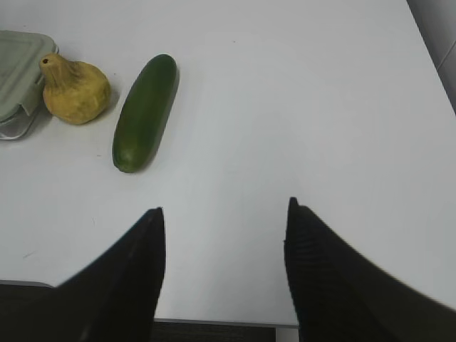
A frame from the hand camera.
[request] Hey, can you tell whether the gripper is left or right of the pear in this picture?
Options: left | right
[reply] right
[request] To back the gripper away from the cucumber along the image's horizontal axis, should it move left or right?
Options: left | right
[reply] right
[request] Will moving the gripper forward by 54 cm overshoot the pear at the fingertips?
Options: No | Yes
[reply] Yes
